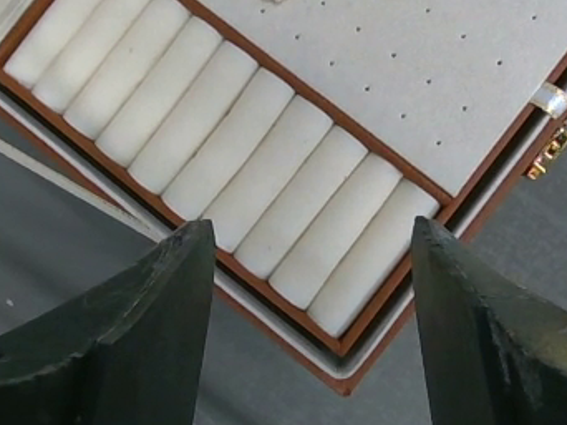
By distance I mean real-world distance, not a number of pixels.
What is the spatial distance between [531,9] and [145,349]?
17.1 centimetres

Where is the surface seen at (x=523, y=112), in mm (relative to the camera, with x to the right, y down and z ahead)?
(77, -32, 205)

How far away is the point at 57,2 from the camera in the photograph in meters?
0.218

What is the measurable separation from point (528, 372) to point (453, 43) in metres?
0.157

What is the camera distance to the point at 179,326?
11.7 cm

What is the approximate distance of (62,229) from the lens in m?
0.285

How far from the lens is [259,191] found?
215 mm

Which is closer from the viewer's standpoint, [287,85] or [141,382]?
[141,382]

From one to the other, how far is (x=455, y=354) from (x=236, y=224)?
0.398 ft

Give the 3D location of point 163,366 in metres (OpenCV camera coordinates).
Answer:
(-0.019, 0.024, 0.105)

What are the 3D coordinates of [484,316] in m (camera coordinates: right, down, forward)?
(0.028, 0.014, 0.091)

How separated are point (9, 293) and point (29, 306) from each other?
11mm

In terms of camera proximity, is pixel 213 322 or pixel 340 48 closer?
pixel 340 48

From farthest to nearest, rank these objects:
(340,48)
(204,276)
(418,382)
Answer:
(418,382) > (340,48) > (204,276)

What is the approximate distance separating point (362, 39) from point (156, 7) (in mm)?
70

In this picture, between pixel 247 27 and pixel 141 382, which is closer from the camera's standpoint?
pixel 141 382

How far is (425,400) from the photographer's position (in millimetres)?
275

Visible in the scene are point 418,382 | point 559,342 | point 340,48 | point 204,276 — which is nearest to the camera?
point 559,342

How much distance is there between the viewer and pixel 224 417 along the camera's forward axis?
282 mm

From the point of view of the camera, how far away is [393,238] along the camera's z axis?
212 mm

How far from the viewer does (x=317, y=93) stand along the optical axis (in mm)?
213

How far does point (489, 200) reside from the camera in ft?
0.681

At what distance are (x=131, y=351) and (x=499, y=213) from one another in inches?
8.34
